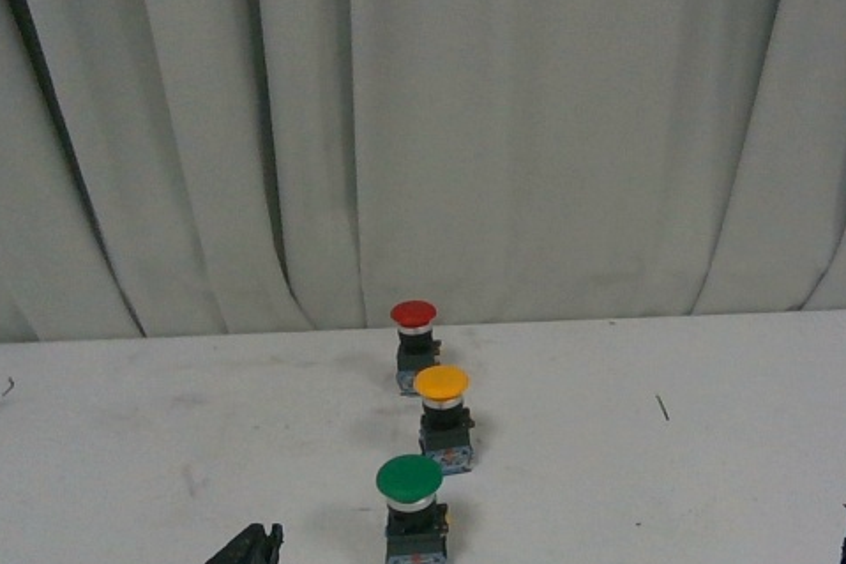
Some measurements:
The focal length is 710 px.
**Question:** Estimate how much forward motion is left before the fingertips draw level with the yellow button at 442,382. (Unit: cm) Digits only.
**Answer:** 34.1

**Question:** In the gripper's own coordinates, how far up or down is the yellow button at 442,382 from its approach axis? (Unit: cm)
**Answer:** 18.2 down

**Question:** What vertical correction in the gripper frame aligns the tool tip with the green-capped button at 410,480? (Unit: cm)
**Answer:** 18.5 down

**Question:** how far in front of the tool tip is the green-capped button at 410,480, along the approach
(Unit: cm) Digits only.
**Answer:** 23.9

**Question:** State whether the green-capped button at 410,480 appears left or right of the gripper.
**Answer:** left

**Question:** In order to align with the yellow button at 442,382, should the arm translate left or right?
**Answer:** left

